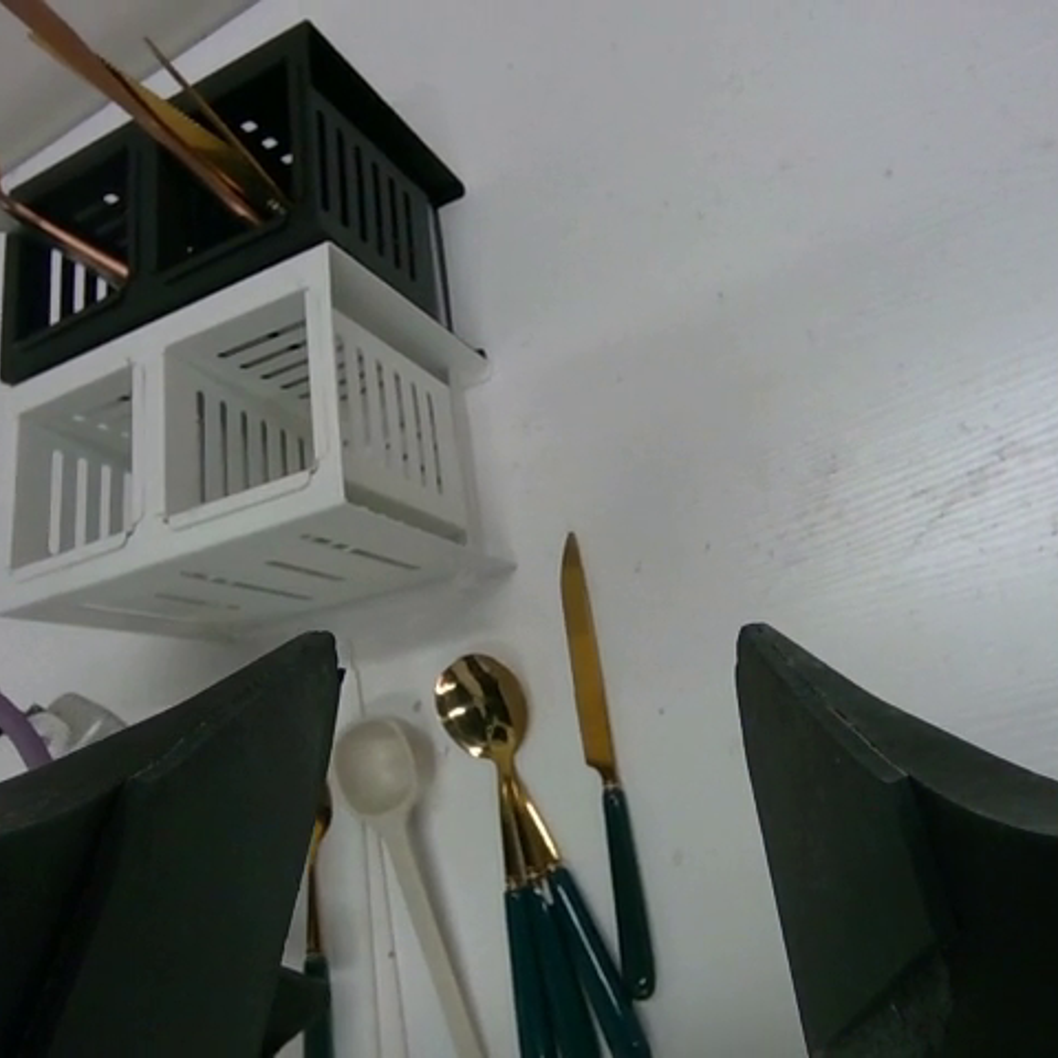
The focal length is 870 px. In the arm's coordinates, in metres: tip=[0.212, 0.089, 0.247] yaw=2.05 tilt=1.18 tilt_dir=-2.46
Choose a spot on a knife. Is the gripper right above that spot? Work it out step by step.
Knife: pixel (633, 926)
Spot straight below the gripper: (800, 715)
Offset right in the picture ≈ -0.072 m
Offset up in the picture ≈ -0.083 m
Picture right, in the arm's axes = (cos(yaw), sin(yaw)) = (cos(2.05), sin(2.05)) = (-0.461, 0.887)
Picture up, in the arm's axes = (-sin(yaw), cos(yaw)) = (-0.887, -0.461)
Move = offset right × picture right + offset up × picture up = -0.072 × (-0.461, 0.887) + (-0.083) × (-0.887, -0.461) = (0.107, -0.026) m
Target = tip + move = (0.212, 0.089) + (0.107, -0.026) = (0.319, 0.063) m
Length of the move = √(0.107² + (-0.026)²) = 0.110 m
Lined up (within 0.02 m)? 0.110 ≥ 0.02, so no
